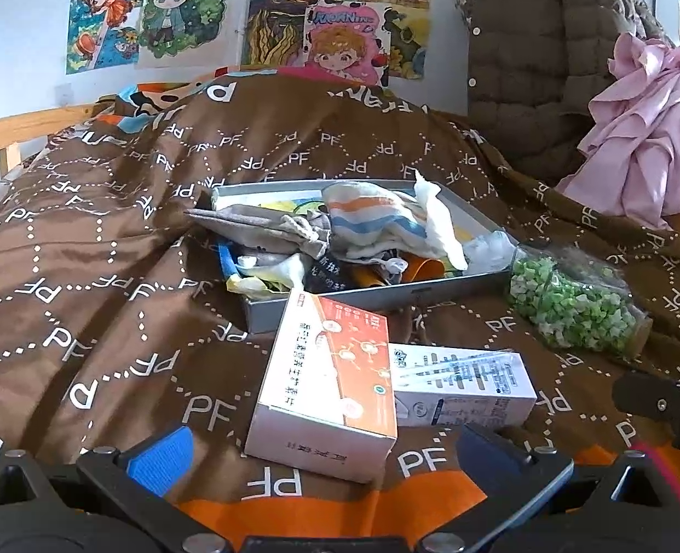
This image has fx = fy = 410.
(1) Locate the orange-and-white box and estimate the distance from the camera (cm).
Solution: (329, 383), 22.4 cm
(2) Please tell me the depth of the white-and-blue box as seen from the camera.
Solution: approximately 26.7 cm
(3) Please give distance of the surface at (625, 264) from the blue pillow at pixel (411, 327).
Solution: I don't see the blue pillow anywhere in the frame.
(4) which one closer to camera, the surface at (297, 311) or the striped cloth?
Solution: the surface at (297, 311)
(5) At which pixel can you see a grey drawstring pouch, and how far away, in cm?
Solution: (260, 227), 37.1 cm
